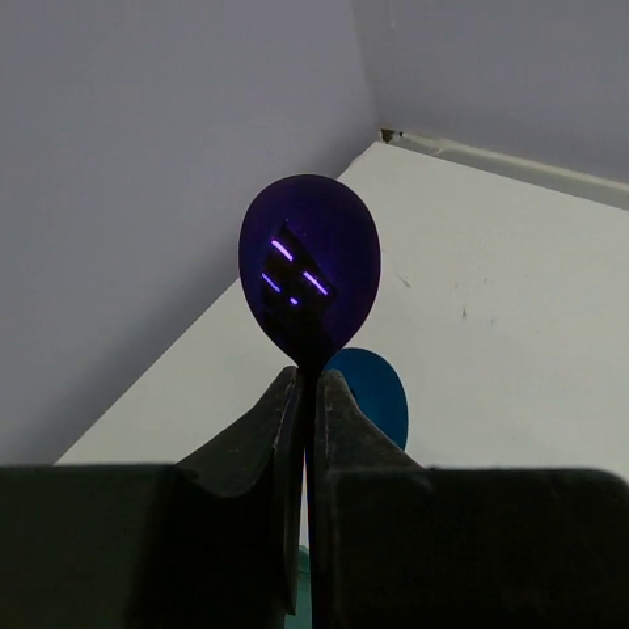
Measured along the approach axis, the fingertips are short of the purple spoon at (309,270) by 0.010 m.
